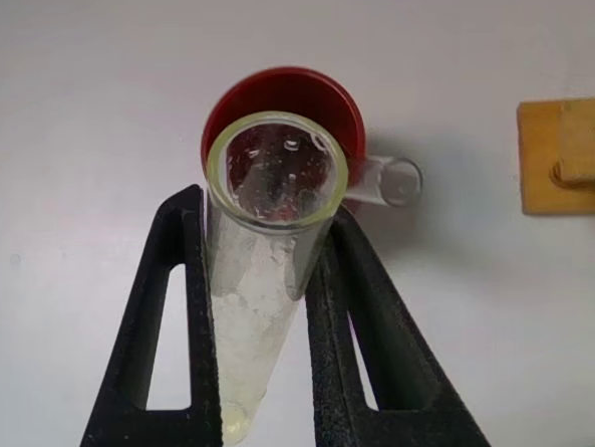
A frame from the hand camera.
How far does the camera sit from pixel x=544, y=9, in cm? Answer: The camera is separated from pixel x=544, y=9 by 42 cm.
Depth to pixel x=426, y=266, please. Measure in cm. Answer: Pixel x=426, y=266 appears at a camera distance of 40 cm.
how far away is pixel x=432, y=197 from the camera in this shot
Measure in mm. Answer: The range from the camera to pixel x=432, y=197 is 404 mm.
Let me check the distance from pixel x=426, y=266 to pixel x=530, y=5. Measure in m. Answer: Measured in 3D, the distance from pixel x=426, y=266 to pixel x=530, y=5 is 0.17 m.
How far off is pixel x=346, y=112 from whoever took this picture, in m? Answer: The z-distance from the camera to pixel x=346, y=112 is 0.33 m.
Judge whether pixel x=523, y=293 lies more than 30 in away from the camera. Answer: No
